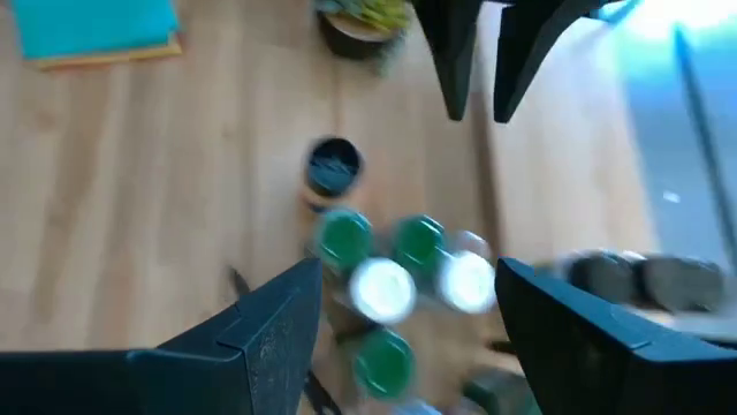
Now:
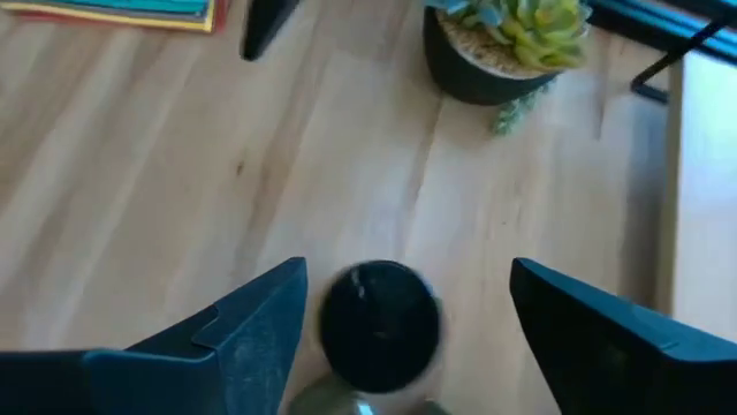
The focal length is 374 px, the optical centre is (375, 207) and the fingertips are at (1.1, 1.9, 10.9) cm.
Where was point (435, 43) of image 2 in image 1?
[327, 28]
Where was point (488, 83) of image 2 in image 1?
[364, 47]
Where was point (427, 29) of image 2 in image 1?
[319, 21]
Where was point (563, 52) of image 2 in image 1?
[397, 19]
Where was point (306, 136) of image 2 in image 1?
[260, 107]
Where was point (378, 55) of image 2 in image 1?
[292, 43]
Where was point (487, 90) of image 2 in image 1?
[365, 51]
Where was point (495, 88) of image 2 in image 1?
[369, 49]
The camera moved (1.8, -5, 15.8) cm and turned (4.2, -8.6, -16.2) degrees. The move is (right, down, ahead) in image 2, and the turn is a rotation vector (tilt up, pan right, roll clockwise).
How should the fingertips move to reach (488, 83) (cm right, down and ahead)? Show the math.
Match in image 1: (364, 47)
Lens distortion: small
Without the rotation = (364, 47) rotated by (-4.2, 8.6, 16.2) degrees = (460, 87)
Shift in x = 460 − 488 = -28 px
Pixels from centre = 460 − 375 = 85 px
Depth = (focal length × move right − pixels from centre × move ahead) ÷ shift = (374 × 1.8 − 85 × 15.8) ÷ (-28) = (673.2 − 1343) ÷ (-28) = -669.8 ÷ (-28) = 23.9 cm
Right of the camera = (x − centre x) × depth ÷ focal length = (488 − 375) × 23.9 ÷ 374 = 7.2 cm
Down from the camera = (y − centre y) × depth ÷ focal length = (83 − 207) × 23.9 ÷ 374 = -7.9 cm
From the fingertips = (right, down, depth) − fingertips = (7.2, -7.9, 23.9) − (1.1, 1.9, 10.9) = (6.1, -9.8, 13.0) cm
Would the fingertips close on that exact spot? no
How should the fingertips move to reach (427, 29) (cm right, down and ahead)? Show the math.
Match in image 1: (319, 21)
Lens distortion: small, but the parallax is too slight for a reliable depth
Depth by eye ≈ 23.9 cm
Right of the camera = (x − centre x) × depth ÷ focal length = (427 − 375) × 23.9 ÷ 374 = 3.3 cm
Down from the camera = (y − centre y) × depth ÷ focal length = (29 − 207) × 23.9 ÷ 374 = -11.4 cm
From the fingertips = (right, down, depth) − fingertips = (3.3, -11.4, 23.9) − (1.1, 1.9, 10.9) = (2.2, -13.3, 13.0) cm
Would the fingertips close on that exact spot? no
